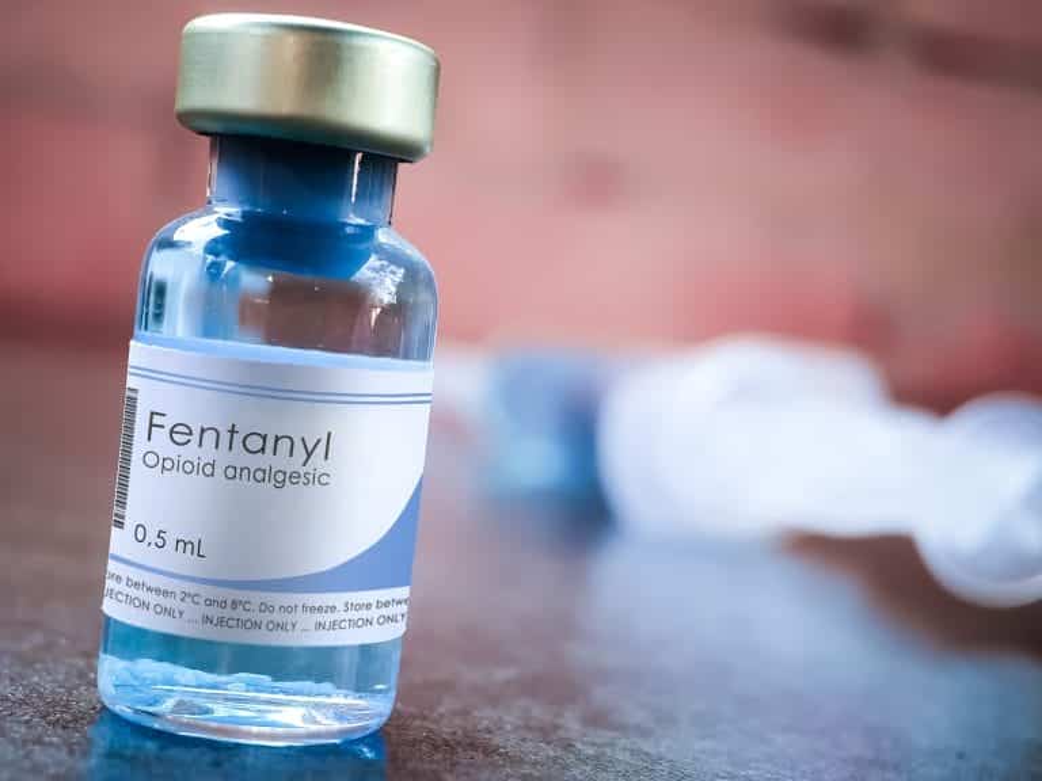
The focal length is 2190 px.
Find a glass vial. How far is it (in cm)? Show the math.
Location: (277, 399)
Endpoints: (239, 741), (315, 25)
Size in the image = √((315 − 239)² + (741 − 25)²) = 720 px
True size ≈ 3.7 cm
Depth = focal length × true size / size in the image = 2190 × 3.7 / 720 = 11.3 cm
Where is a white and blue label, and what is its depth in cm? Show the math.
Location: (266, 496)
Endpoints: (114, 526), (421, 469)
Size in the image = √((421 − 114)² + (526 − 469)²) = 312 px
True size ≈ 1.6 cm
Depth = focal length × true size / size in the image = 2190 × 1.6 / 312 = 11.2 cm
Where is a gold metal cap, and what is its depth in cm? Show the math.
Location: (307, 82)
Endpoints: (182, 65), (434, 101)
Size in the image = √((434 − 182)² + (101 − 65)²) = 255 px
True size ≈ 1.3 cm
Depth = focal length × true size / size in the image = 2190 × 1.3 / 255 = 11.2 cm
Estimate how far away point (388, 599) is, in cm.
11.7
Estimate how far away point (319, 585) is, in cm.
11.3
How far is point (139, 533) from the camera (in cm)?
11.4
